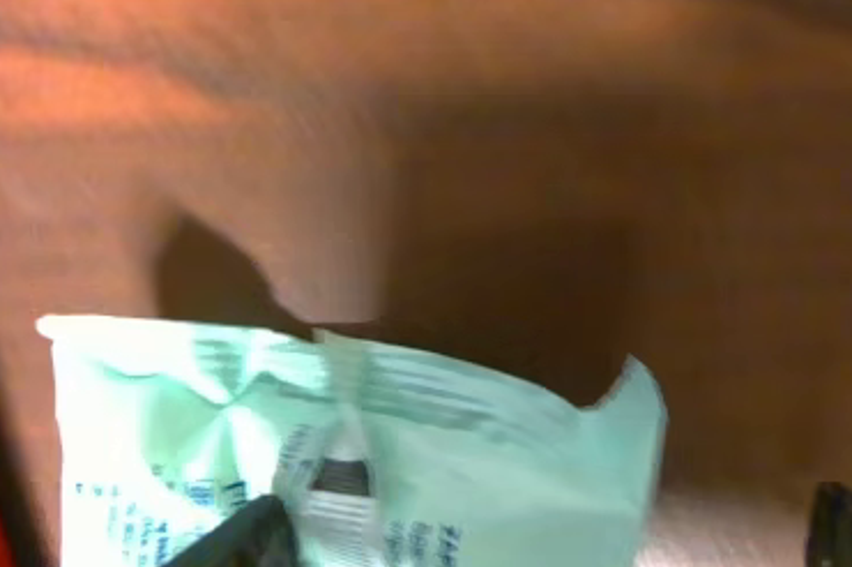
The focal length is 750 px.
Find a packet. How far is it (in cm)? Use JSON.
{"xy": [466, 487], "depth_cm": 9.5}
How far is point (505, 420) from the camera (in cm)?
9.9
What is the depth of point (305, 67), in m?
0.105
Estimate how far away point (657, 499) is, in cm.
10.7
